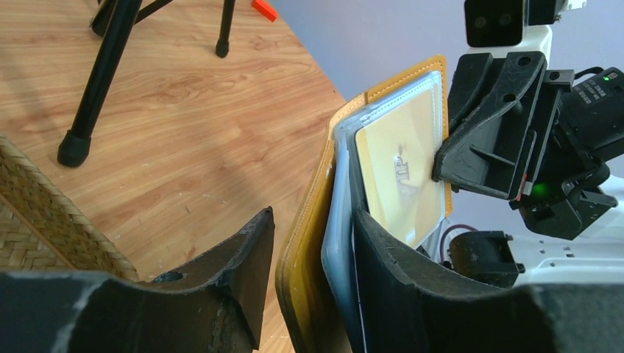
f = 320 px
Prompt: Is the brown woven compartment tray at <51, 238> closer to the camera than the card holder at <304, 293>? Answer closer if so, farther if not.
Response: farther

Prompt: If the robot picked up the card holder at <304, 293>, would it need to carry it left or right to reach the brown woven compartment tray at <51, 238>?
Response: left

